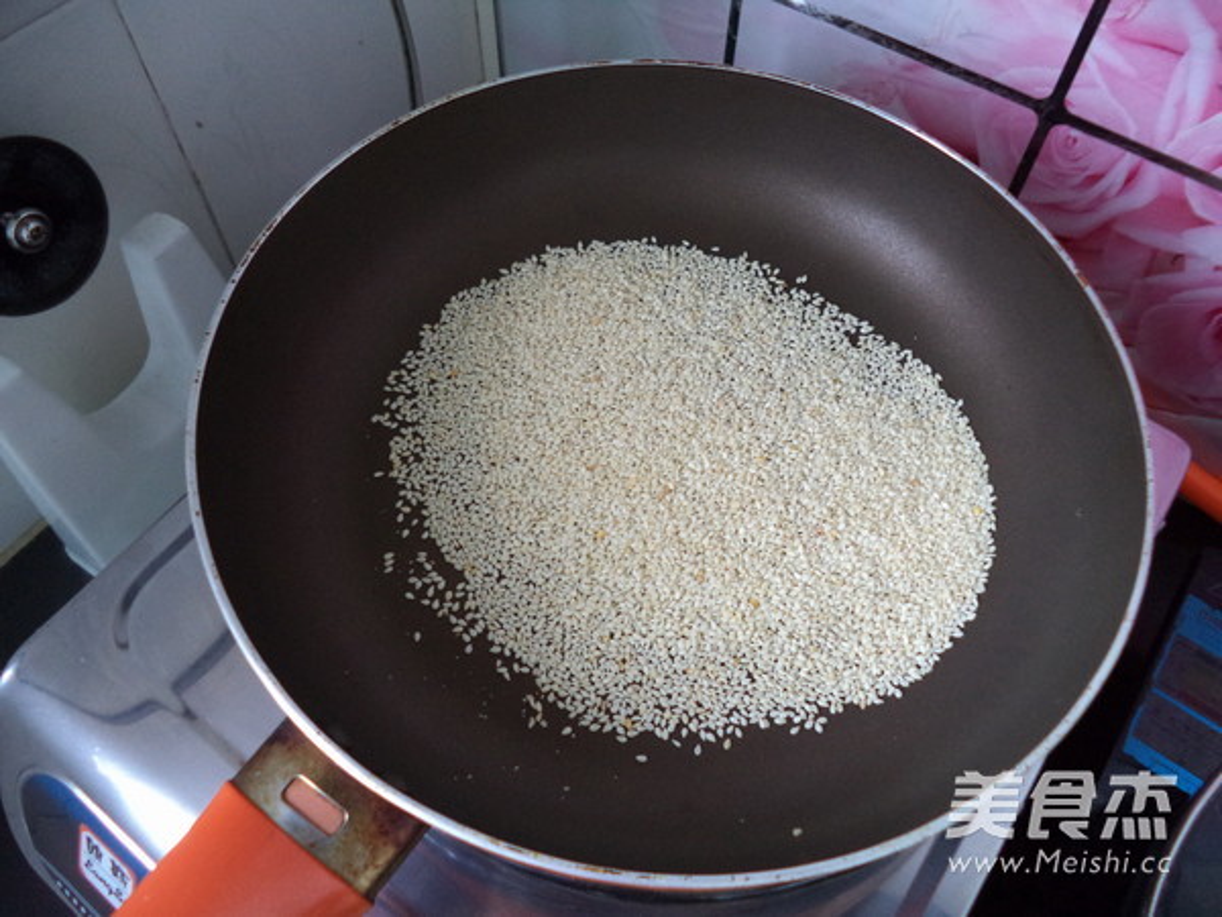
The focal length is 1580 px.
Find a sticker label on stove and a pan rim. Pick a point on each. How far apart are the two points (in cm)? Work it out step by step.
Sticker label on stove: at (104, 869), depth ~ 48.5 cm
Pan rim: at (577, 867), depth ~ 43.0 cm
Difference in the image plane ~ 14.7 cm
Depth difference = 48.5 - 43.0 = 5.5 cm
Total distance = sqrt(difference in the image plane**2 + depth difference**2) = sqrt(14.7**2 + 5.5**2) = 15.7 cm
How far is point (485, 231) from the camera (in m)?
0.59
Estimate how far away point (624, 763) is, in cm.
49.3
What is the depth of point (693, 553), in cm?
52.3
